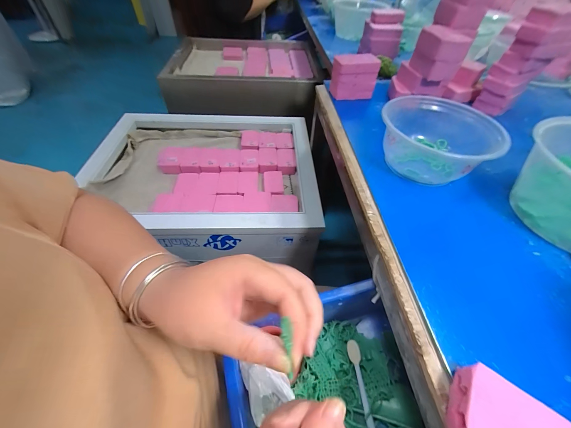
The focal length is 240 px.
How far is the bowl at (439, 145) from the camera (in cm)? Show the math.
Edge pixels: (382, 140), (511, 140)
True span ≈ 16.6 cm
Span in the image = 511 - 382 = 129 px
Depth = focal length · true span / span in the image = 240 · 16.6 / 129 = 30.9 cm
